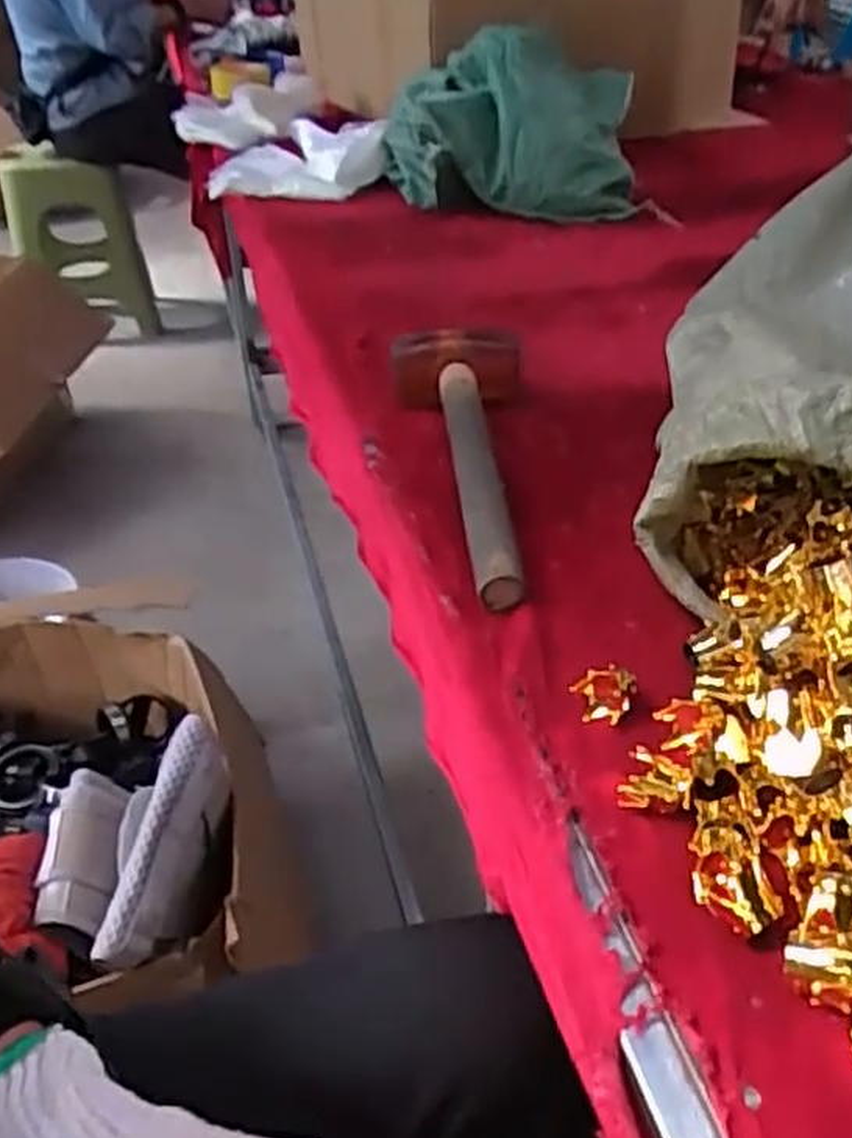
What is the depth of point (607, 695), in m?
0.482
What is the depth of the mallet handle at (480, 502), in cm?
65.8
